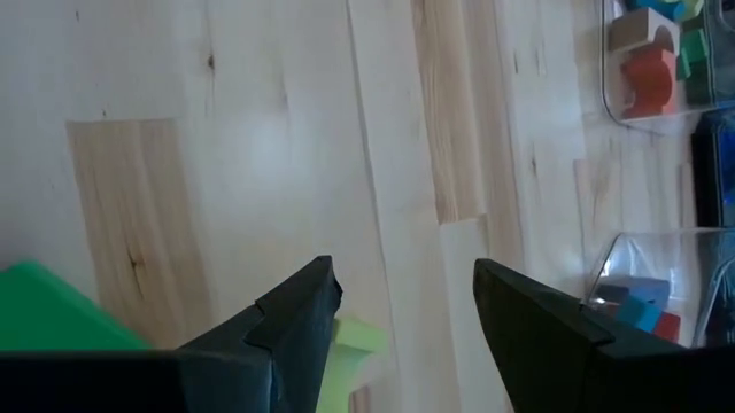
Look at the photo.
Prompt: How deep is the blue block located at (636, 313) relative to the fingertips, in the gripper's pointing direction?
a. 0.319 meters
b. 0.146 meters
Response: b

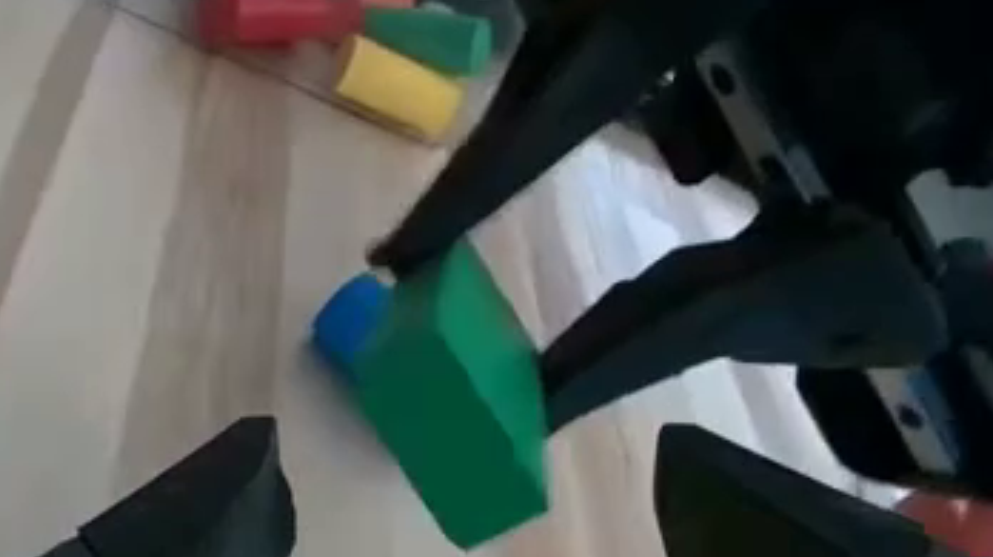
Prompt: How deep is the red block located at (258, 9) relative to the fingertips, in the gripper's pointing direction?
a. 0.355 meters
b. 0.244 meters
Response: a

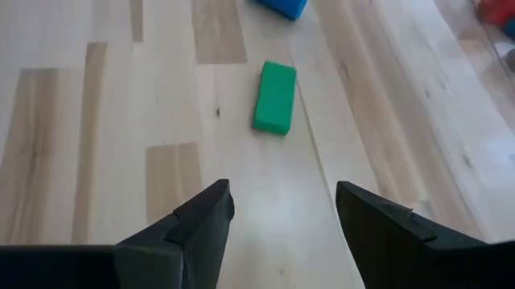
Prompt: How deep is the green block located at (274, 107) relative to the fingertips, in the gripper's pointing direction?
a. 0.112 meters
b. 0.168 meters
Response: a

